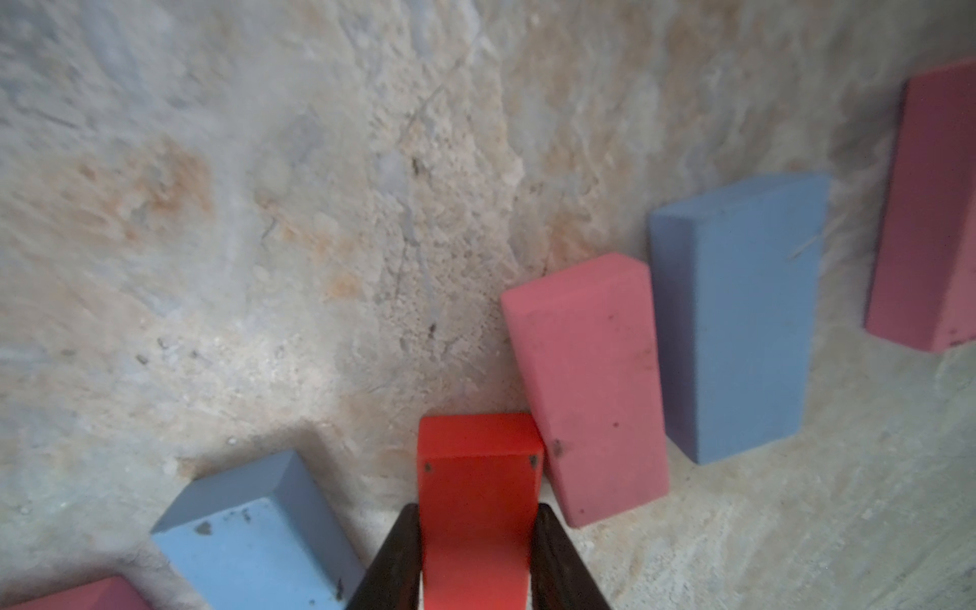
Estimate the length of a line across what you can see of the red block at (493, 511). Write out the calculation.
Physical size ≈ 2.8 cm
Edge pixels: (420, 511), (536, 511)
Size in pixels = 536 − 420 = 116 px
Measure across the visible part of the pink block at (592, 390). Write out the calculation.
Physical size ≈ 2.9 cm
Edge pixels: (531, 408), (658, 372)
Size in pixels = √((658 − 531)² + (408 − 372)²) = 132 px
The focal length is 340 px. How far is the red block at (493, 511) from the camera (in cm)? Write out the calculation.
Distance = focal length × physical size / size in pixels = 340 × 2.8 / 116 = 8.2 cm
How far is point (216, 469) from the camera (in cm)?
8.6
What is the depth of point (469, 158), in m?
0.070
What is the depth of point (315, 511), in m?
0.089
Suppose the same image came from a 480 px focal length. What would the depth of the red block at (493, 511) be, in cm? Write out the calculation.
Distance = focal length × physical size / size in pixels = 480 × 2.8 / 116 = 11.6 cm
